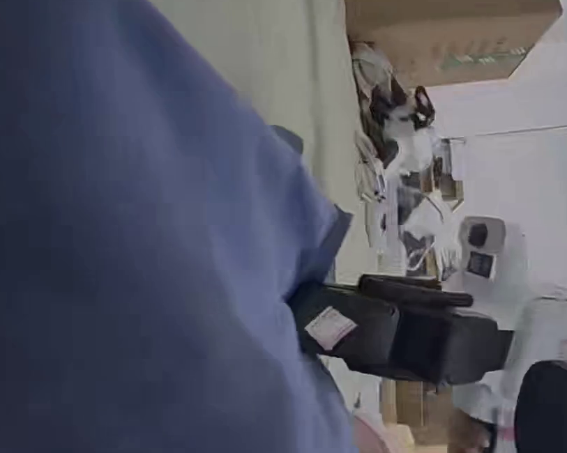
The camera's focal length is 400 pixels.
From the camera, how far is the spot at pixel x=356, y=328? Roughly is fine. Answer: Close to 19 centimetres.
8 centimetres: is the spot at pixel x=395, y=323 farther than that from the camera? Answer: Yep.
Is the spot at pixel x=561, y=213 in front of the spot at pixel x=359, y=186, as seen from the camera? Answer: Nope.
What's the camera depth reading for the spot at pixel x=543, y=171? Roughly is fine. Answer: Estimated at 303 centimetres.
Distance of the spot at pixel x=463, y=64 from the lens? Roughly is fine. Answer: Somewhere near 96 centimetres.
